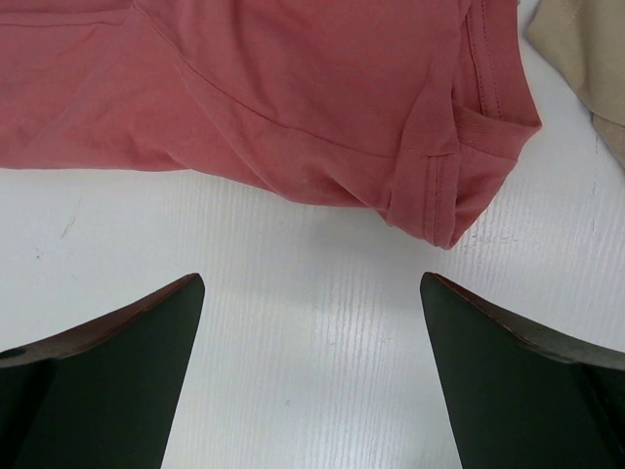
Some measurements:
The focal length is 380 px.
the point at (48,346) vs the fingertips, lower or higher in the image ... lower
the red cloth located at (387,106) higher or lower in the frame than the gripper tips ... higher
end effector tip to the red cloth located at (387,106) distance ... 0.135 m
